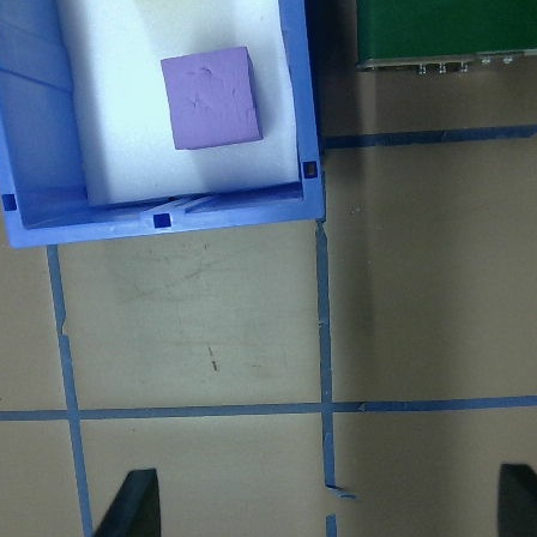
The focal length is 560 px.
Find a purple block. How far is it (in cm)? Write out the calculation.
Location: (210, 88)
Edge pixels: (204, 53), (219, 146)
Span in pixels = √((219 - 204)² + (146 - 53)²) = 94 px
Real span ≈ 6.0 cm
Depth = focal length × real span / span in pixels = 560 × 6.0 / 94 = 35.7 cm
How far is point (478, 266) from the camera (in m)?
0.48
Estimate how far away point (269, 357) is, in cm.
50.9
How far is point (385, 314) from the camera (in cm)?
49.3
